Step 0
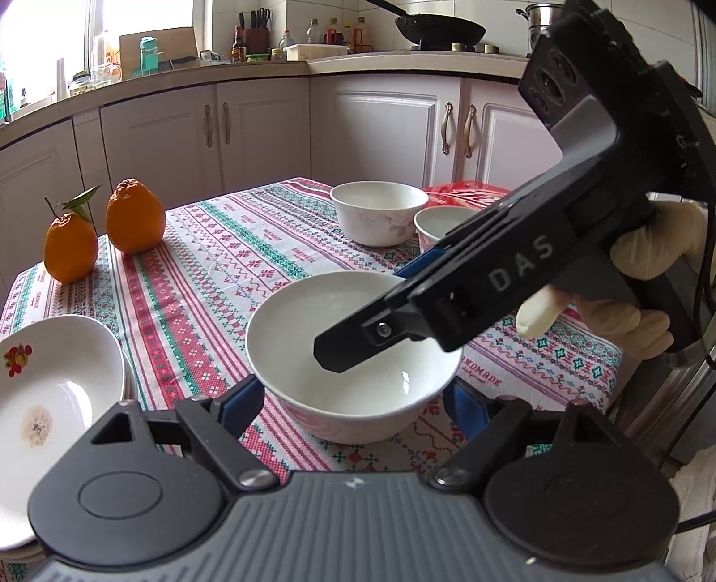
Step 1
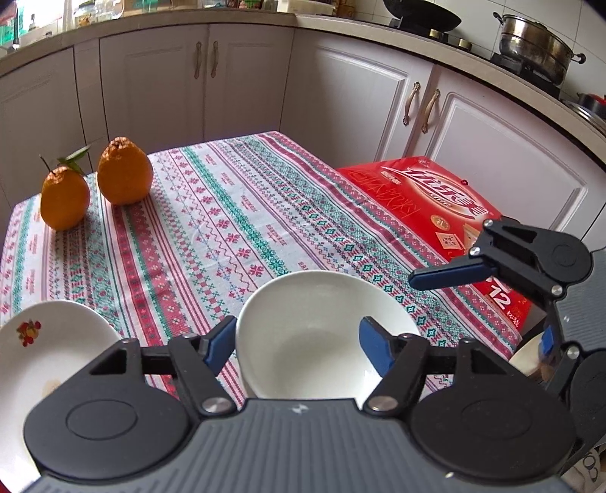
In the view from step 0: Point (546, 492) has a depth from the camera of five centimetres.
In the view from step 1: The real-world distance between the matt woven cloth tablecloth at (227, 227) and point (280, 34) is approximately one hundred centimetres.
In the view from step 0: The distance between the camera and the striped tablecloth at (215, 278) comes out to thirty-one centimetres.
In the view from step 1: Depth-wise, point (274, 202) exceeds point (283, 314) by twenty-two centimetres.
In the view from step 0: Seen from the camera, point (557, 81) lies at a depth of ten centimetres.
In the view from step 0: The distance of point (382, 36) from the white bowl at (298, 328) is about one hundred sixty-six centimetres.
